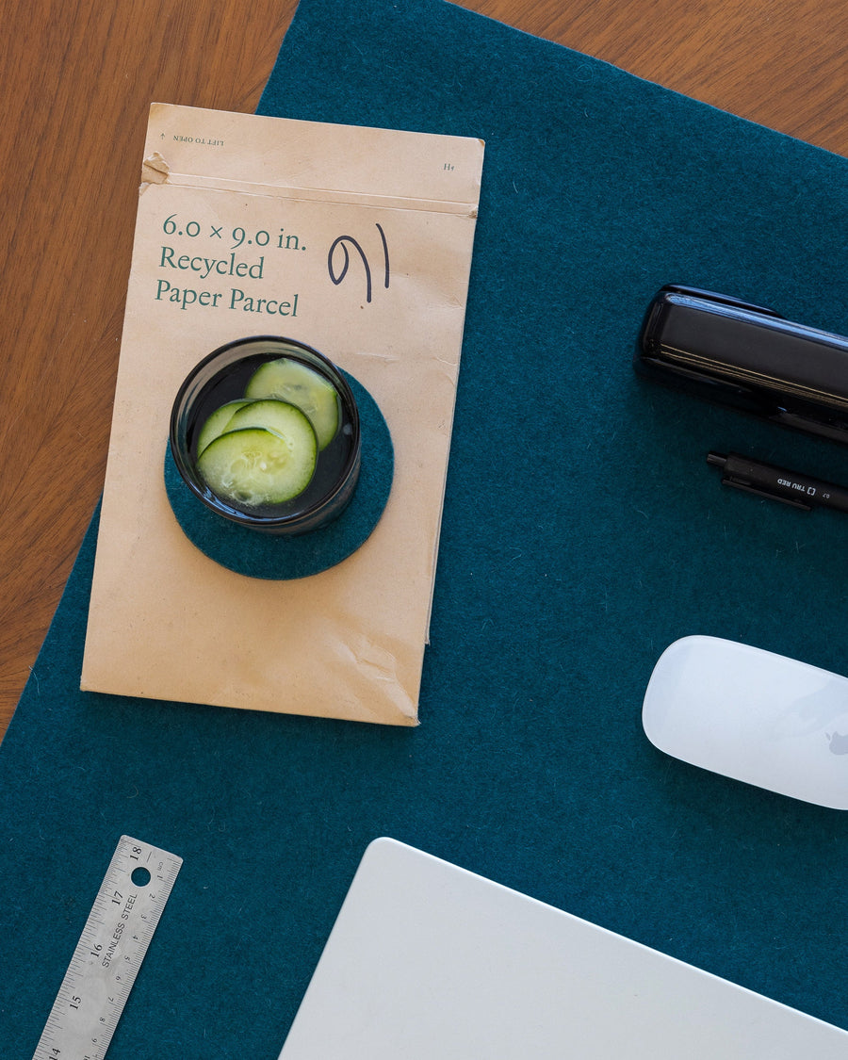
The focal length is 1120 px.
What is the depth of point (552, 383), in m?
0.517
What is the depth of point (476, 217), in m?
0.518
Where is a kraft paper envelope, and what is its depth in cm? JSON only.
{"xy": [280, 282], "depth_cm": 51.5}
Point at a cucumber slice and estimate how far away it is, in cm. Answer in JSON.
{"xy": [261, 463], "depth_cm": 45.0}
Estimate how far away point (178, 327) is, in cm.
51.6
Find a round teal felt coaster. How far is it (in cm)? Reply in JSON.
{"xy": [306, 545], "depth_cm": 50.6}
